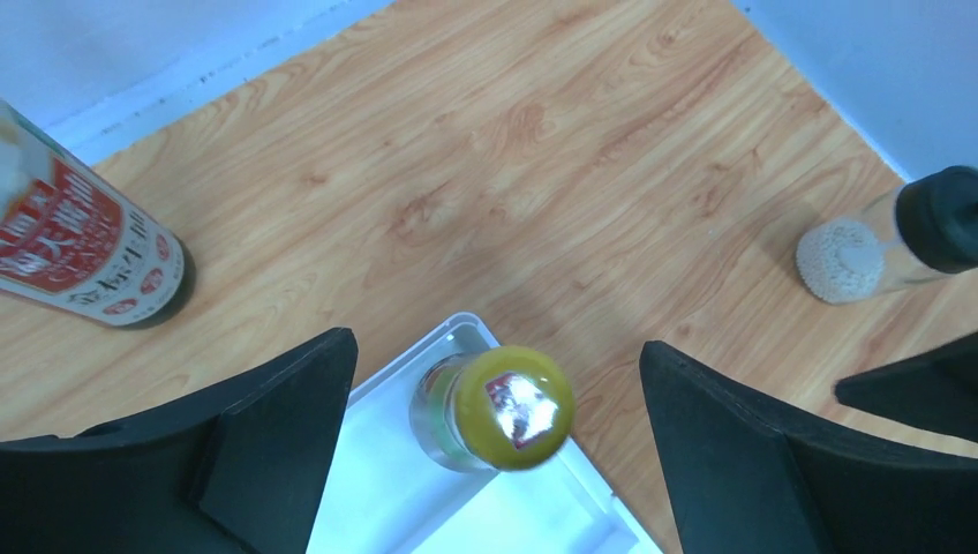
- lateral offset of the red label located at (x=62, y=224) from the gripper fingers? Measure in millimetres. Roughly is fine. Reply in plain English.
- About 165 millimeters to the left, I think.
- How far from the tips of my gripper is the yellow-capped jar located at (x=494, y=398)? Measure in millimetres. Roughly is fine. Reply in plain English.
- It measures 23 millimeters.
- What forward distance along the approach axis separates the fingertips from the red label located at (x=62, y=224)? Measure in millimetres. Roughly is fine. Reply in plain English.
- 52 millimeters along the approach axis.
